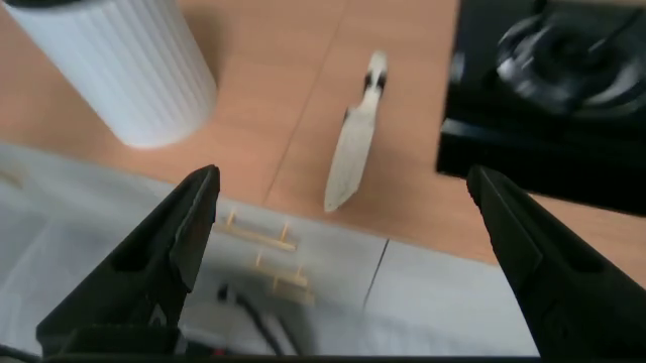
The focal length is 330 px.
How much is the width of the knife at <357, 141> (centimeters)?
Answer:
That'd be about 4.4 cm.
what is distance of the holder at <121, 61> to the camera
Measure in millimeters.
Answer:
It's about 326 mm away.
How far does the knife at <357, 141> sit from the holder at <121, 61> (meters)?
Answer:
That's roughly 0.275 m.
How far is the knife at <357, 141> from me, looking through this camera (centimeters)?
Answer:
The camera is 42.9 cm from the knife at <357, 141>.
